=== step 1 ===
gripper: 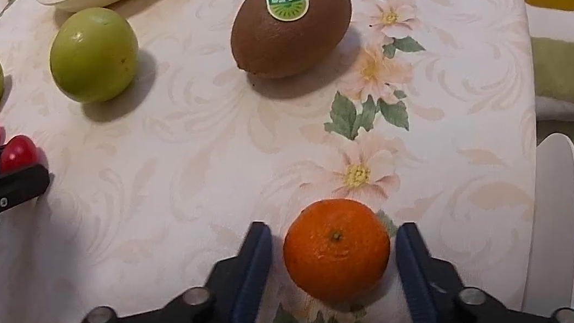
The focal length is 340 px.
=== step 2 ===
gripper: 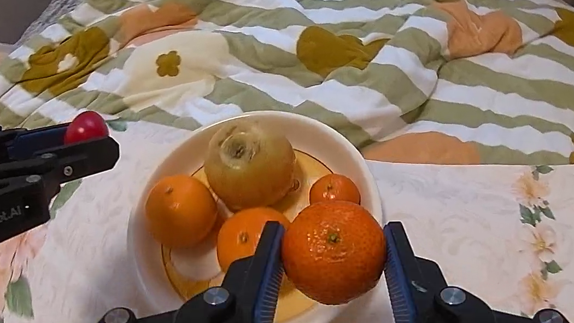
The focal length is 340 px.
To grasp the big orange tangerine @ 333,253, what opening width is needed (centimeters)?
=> 3.2 cm
